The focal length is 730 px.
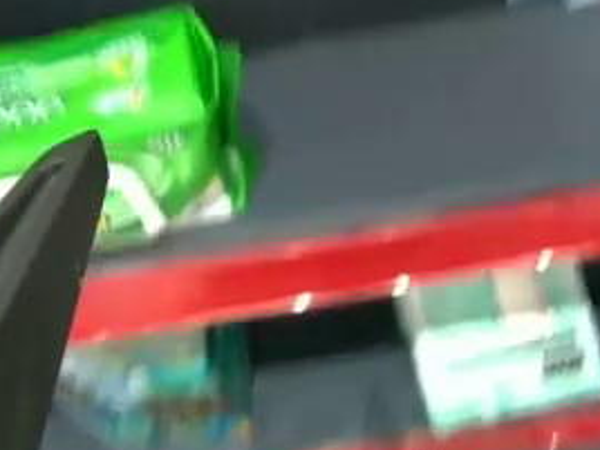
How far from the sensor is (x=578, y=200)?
378 millimetres

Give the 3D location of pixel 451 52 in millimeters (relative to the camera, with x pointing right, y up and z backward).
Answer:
(89, 104, -445)

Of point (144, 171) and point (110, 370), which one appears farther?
point (110, 370)

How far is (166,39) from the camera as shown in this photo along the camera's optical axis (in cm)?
31.6

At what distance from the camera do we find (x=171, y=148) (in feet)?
1.028

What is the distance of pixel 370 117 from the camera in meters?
0.425

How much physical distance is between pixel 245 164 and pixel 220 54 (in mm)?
91

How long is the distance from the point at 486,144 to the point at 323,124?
93mm

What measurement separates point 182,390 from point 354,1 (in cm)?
36.2

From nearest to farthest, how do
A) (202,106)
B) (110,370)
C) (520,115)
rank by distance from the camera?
(202,106) < (520,115) < (110,370)

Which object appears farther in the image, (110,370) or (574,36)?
(110,370)

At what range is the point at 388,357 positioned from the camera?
0.796m

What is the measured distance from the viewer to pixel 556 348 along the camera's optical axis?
0.719m

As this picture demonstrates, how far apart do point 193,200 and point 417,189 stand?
0.382ft

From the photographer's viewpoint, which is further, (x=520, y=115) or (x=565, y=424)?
(x=565, y=424)

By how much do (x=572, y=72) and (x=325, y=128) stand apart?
14.6 centimetres

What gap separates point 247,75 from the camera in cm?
46.0

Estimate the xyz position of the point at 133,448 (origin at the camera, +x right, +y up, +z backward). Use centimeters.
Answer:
(-17.6, -23.1, -79.1)

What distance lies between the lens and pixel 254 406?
2.582 feet

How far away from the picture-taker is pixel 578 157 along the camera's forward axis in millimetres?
387

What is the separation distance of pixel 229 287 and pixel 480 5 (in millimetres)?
237

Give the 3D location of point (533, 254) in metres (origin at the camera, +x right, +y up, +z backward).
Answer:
(0.125, -0.016, -0.403)

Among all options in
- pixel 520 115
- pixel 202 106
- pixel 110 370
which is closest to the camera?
pixel 202 106
